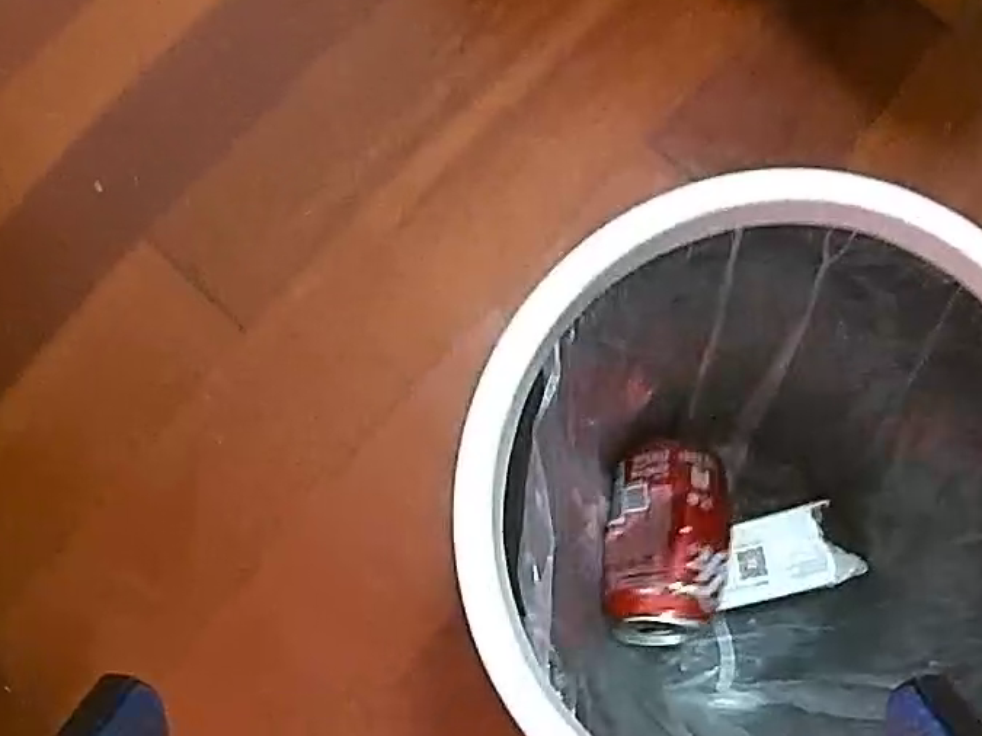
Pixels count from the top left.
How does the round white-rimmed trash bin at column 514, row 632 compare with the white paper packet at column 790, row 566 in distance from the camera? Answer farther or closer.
closer

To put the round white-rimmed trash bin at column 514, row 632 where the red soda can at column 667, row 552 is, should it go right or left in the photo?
right

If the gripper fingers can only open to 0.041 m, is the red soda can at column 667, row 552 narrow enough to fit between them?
nope

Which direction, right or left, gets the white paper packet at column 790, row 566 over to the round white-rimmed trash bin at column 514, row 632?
left

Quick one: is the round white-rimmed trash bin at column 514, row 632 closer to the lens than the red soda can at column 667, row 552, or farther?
closer

